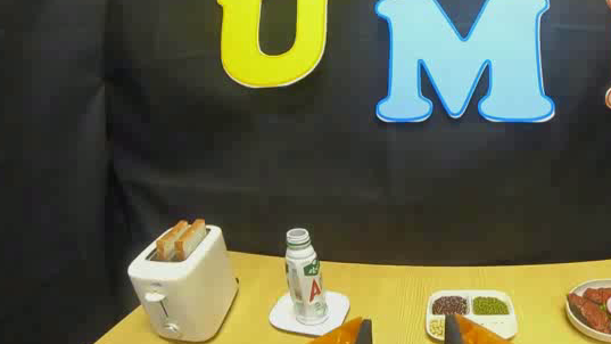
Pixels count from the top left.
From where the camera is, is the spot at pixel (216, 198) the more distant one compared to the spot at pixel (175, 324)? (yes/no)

Yes

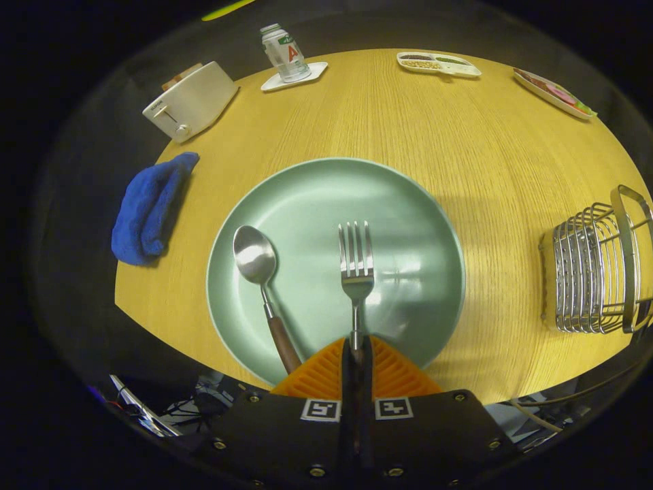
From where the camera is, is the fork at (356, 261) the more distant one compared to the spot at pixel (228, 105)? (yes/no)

No

